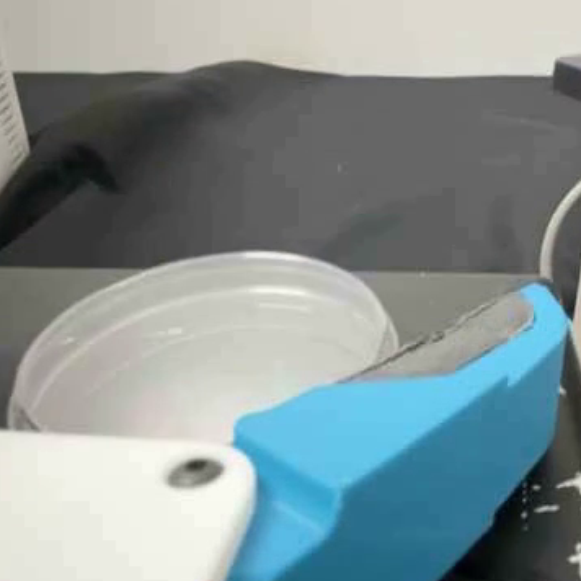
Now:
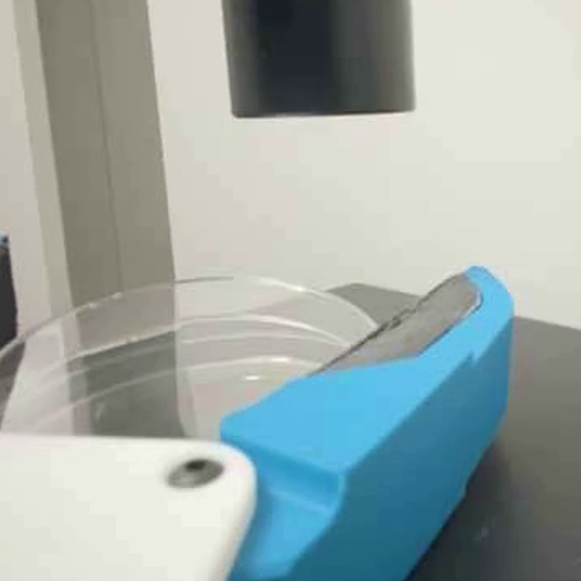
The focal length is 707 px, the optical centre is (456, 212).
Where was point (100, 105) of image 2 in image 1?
out of view
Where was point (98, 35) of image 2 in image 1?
out of view
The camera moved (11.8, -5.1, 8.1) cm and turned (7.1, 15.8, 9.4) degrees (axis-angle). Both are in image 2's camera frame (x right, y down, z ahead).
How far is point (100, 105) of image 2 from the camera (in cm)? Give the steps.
Match in image 1: out of view, so can't triangulate
Estimated depth: about 26.4 cm
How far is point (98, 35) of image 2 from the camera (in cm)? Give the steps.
Match in image 1: out of view, so can't triangulate
Estimated depth: about 26.0 cm
